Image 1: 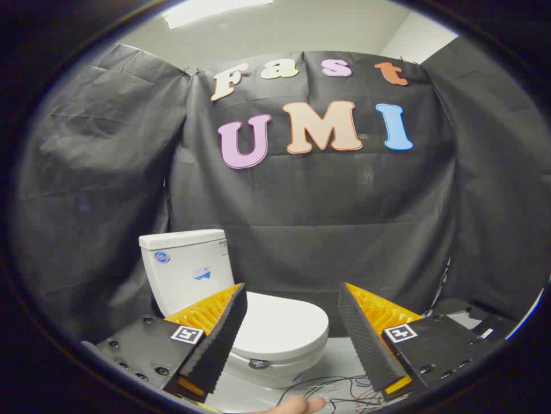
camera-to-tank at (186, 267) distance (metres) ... 0.56
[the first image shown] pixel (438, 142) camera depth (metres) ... 0.63
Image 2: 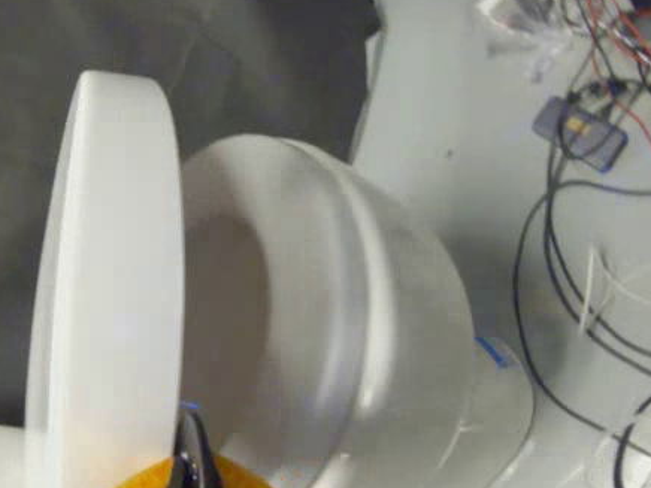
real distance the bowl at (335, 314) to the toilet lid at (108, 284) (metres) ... 0.09
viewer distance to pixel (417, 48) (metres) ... 0.77
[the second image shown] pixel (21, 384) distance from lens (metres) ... 0.60
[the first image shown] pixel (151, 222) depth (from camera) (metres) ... 0.82
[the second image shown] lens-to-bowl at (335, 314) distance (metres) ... 0.18
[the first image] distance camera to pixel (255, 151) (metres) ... 0.87
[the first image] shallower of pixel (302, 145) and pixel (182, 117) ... pixel (302, 145)
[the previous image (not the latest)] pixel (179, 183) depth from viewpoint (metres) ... 0.97
